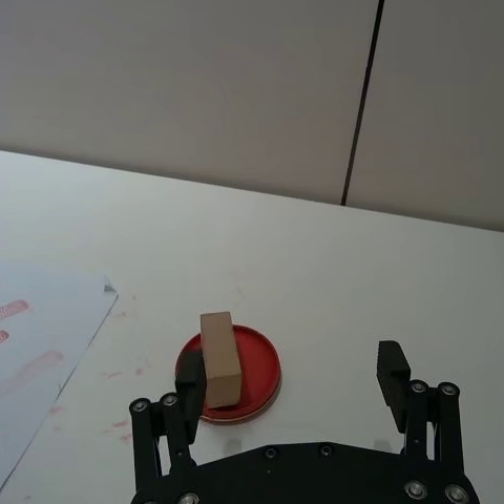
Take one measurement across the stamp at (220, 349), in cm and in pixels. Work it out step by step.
True size ≈ 5.3 cm
Endpoints: (218, 313), (225, 406)
Size in the image = √((225 - 218)² + (406 - 313)²) = 93 px
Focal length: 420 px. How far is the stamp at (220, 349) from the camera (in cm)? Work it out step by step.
Depth = focal length · true size / size in the image = 420 · 5.3 / 93 = 23.9 cm
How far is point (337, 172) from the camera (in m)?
0.398
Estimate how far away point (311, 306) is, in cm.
31.4
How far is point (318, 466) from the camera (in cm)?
10.4
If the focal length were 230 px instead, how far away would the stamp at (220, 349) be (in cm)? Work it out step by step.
Depth = focal length · true size / size in the image = 230 · 5.3 / 93 = 13.1 cm
